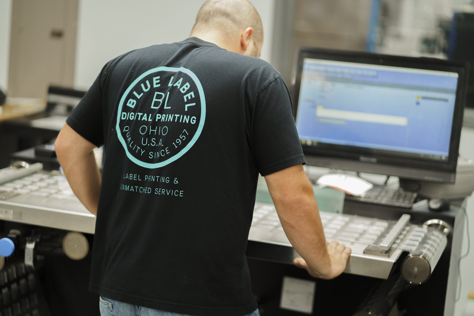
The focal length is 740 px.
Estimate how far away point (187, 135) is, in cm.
168.6
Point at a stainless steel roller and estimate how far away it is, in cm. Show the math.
Position in the image: (425, 250)
Opposite edges: (408, 282), (440, 220)
Size in pixels = sqrt((440 - 408)^2 + (282 - 220)^2) = 70 px
Physical size ≈ 17.7 cm
Distance = focal length * physical size / size in pixels = 740 * 17.7 / 70 = 187.1 cm
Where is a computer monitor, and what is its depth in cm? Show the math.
Position in the image: (379, 113)
Opposite edges: (293, 96), (460, 127)
Size in pixels = sqrt((460 - 293)^2 + (127 - 96)^2) = 170 px
Physical size ≈ 53.1 cm
Distance = focal length * physical size / size in pixels = 740 * 53.1 / 170 = 231.1 cm
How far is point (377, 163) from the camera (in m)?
2.31
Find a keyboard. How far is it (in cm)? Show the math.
Position in the image: (386, 197)
Opposite edges: (345, 195), (415, 197)
Size in pixels = sqrt((415 - 345)^2 + (197 - 195)^2) = 70 px
Physical size ≈ 21.3 cm
Distance = focal length * physical size / size in pixels = 740 * 21.3 / 70 = 225.2 cm
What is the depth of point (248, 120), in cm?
169.0
